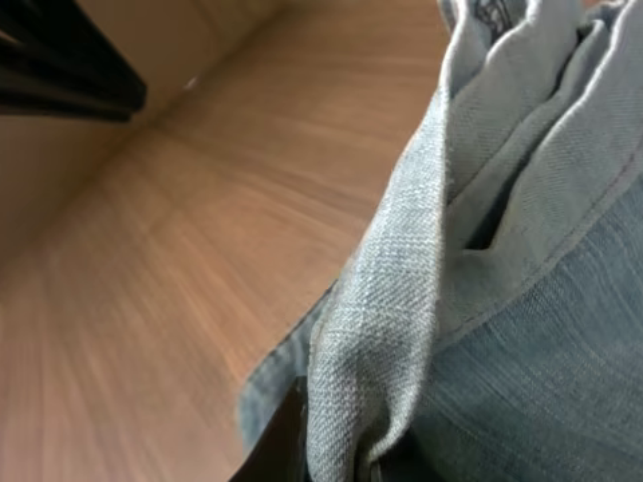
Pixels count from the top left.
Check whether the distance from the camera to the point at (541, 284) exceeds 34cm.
No.
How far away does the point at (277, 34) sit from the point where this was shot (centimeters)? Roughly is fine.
Close to 60cm.
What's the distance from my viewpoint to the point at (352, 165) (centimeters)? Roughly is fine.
It's 33cm away.
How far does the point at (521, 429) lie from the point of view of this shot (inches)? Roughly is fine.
It's 5in away.
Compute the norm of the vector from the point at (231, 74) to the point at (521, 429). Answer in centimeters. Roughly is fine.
It comes to 57cm.
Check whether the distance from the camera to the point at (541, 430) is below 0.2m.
Yes.
